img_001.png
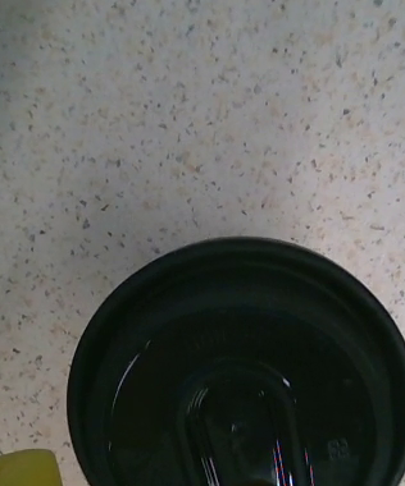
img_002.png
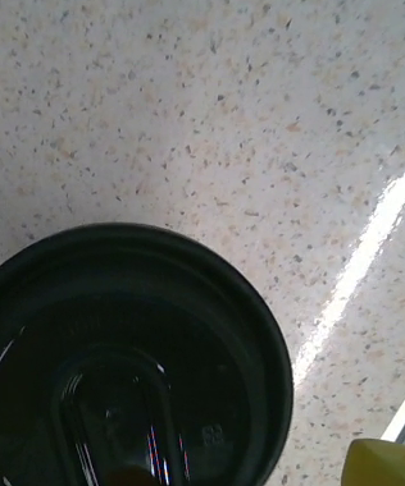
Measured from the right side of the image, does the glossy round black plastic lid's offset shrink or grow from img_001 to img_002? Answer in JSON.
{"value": "grow"}
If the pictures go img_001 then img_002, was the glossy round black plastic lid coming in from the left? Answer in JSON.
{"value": "no"}
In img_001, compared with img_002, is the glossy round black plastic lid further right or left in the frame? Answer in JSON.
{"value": "right"}
